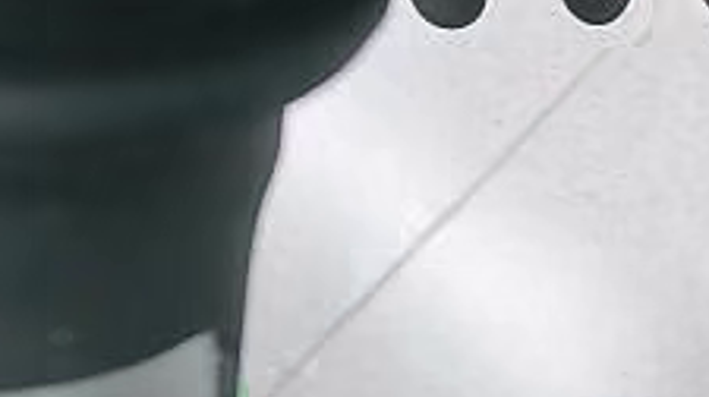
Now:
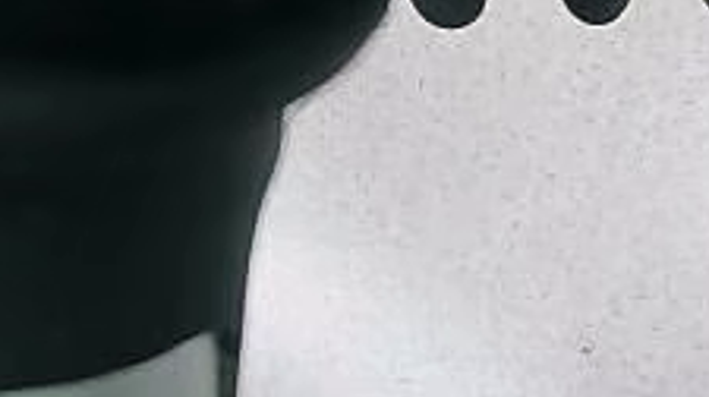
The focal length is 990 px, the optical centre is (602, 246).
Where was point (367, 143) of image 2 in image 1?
[622, 138]
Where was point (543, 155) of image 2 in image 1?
out of view
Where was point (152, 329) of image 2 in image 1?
on the gripper
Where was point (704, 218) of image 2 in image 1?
out of view
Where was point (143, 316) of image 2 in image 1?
on the gripper
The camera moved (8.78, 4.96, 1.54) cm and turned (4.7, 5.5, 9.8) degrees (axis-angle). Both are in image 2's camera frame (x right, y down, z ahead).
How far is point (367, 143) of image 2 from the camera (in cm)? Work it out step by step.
Match in image 1: (622, 138)
Lens distortion: small
With the camera's turn undone = (622, 138) rotated by (-4.7, -5.5, -9.8) degrees = (516, 225)
Shift in x = 516 - 367 = 149 px
Pixels from centre = 516 - 602 = -86 px
Depth = (focal length · move right - pixels from centre · move ahead) / shift = (990 · 8.78 - (-86) · 1.54) / 149 = (8692.2 - (-132.44)) / 149 = 8824.64 / 149 = 59.2 cm
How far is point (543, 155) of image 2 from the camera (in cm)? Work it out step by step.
Match in image 1: out of view, so can't triangulate
Depth ≈ 59.5 cm
